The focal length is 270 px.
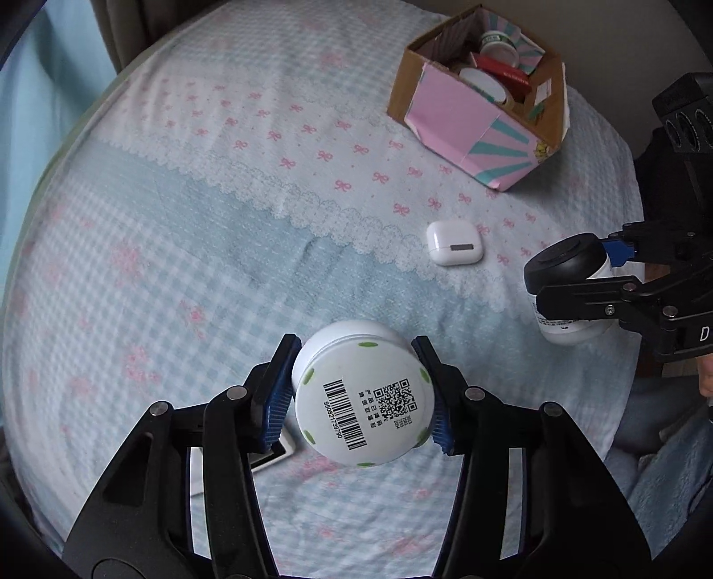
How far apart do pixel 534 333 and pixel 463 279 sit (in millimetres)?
106

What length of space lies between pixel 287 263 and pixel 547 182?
34.7 cm

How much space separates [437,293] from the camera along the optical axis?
248 millimetres

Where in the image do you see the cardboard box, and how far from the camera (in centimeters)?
(450, 115), 22.8 centimeters

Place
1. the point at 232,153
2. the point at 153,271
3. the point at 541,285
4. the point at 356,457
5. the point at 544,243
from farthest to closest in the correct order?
1. the point at 544,243
2. the point at 232,153
3. the point at 153,271
4. the point at 541,285
5. the point at 356,457

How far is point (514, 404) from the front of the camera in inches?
9.01

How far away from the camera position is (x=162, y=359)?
19.8 centimetres

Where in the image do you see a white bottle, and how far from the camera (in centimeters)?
(363, 400), 6.6 centimeters

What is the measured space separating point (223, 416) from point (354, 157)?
0.260 meters

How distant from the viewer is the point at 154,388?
190 millimetres

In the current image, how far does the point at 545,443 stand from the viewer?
0.050 metres

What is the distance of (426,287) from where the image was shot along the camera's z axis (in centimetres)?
24.8

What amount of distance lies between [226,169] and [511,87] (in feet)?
1.362

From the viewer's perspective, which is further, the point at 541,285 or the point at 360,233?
the point at 360,233

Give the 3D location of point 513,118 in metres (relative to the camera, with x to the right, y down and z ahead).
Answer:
(0.140, -0.139, 0.188)

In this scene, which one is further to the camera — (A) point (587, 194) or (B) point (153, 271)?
(A) point (587, 194)

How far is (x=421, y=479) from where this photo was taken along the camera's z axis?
0.667 ft

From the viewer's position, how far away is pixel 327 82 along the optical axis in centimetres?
28.4

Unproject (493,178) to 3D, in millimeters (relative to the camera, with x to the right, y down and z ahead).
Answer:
(154, -107, 270)
